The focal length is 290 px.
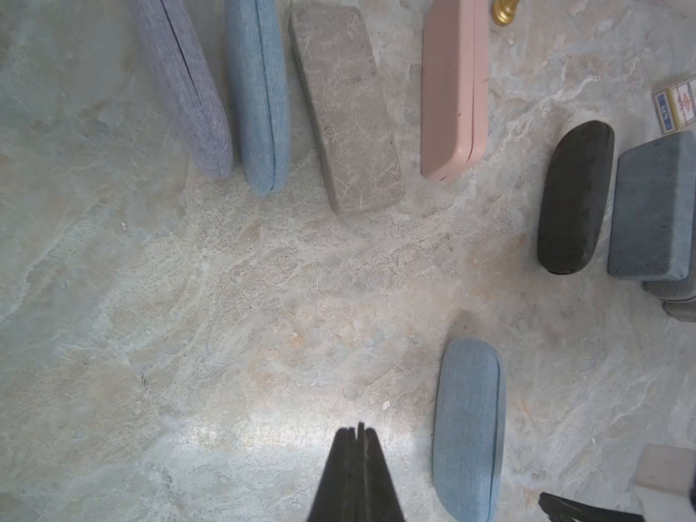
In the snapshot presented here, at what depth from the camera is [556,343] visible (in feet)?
1.13

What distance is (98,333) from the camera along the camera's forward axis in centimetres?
22.3

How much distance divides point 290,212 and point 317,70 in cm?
11.1

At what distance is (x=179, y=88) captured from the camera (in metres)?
0.19

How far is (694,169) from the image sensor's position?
32.1cm

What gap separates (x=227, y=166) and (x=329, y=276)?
11.8 cm

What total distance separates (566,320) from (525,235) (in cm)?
11.6

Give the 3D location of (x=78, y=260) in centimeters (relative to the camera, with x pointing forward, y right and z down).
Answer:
(22.3, -19.7, 0.0)

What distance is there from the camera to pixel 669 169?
32.5 centimetres

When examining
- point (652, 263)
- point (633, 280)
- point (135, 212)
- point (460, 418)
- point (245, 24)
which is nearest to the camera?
point (245, 24)

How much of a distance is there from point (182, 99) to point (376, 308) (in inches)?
8.35

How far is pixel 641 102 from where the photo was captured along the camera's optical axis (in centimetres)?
40.5

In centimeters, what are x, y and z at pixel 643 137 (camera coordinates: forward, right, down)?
(40.2, 41.8, -16.4)

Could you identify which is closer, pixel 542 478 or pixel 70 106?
pixel 70 106

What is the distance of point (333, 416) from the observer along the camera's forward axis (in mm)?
267

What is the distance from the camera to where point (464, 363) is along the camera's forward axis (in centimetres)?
27.3

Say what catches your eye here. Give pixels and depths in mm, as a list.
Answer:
- case [469,429]: 265 mm
